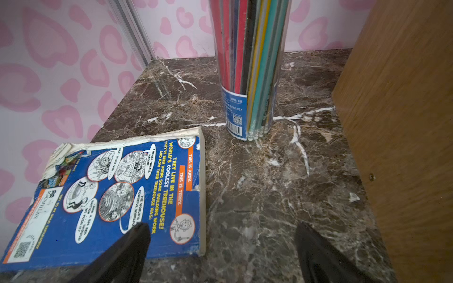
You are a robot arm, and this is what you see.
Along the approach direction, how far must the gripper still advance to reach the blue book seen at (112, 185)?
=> approximately 74 mm
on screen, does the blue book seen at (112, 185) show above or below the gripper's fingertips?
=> above
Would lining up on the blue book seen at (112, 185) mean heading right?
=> nope
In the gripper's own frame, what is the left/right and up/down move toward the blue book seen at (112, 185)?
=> left: 121 mm / down: 32 mm
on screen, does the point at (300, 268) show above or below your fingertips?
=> below
